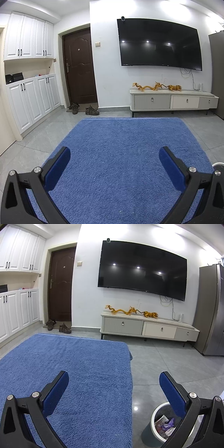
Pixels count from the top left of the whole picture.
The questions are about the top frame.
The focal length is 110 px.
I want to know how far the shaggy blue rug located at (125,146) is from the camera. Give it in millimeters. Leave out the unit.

383

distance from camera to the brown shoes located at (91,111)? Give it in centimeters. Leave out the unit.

191.4

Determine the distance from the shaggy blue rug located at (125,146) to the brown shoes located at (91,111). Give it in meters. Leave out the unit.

1.595

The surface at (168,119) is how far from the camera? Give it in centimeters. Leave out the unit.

54.0

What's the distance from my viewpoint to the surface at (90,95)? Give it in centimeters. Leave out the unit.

257.0

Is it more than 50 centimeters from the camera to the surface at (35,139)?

yes

